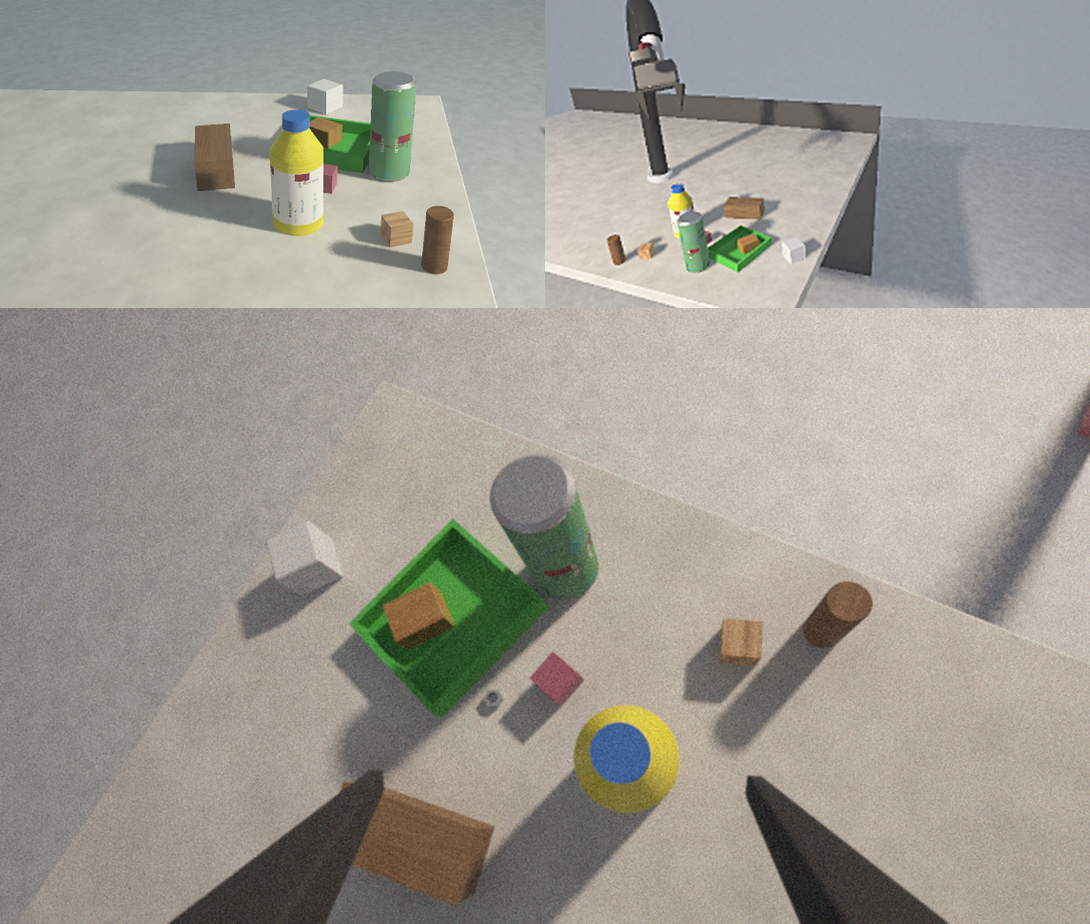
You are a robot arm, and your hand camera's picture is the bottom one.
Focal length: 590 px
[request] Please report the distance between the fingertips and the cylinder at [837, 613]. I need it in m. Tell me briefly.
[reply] The gap from the gripper tips to the cylinder at [837, 613] is around 0.301 m.
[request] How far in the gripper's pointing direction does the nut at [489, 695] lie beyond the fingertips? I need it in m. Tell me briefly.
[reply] The approach-axis offset between the TCP and the nut at [489, 695] is 0.311 m.
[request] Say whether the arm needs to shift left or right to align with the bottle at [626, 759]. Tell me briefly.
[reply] Compared with the jaws, the bottle at [626, 759] is off to the right.
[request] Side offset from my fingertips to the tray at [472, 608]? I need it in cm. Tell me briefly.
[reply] Laterally, the tray at [472, 608] lies away from the gripper tips by 7.4 cm left.
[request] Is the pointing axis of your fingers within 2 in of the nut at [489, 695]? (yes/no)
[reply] No
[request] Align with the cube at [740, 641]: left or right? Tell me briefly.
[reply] Relative to the end effector, the cube at [740, 641] falls on the right.
